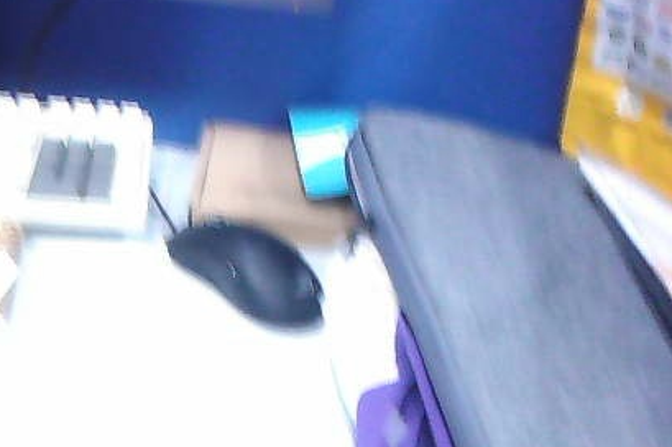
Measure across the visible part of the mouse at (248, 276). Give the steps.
Actual span ~ 5.5 cm
Opposite edges: (229, 302), (277, 237)
Span in pixels = sqrt((277 - 229)**2 + (302 - 237)**2) = 81 px
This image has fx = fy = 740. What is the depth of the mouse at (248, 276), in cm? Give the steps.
Depth = focal length * actual span / span in pixels = 740 * 5.5 / 81 = 50.2 cm
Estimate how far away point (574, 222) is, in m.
0.419
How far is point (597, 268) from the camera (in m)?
0.386
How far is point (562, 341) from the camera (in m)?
0.339
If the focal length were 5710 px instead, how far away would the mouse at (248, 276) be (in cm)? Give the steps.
Depth = focal length * actual span / span in pixels = 5710 * 5.5 / 81 = 387.7 cm
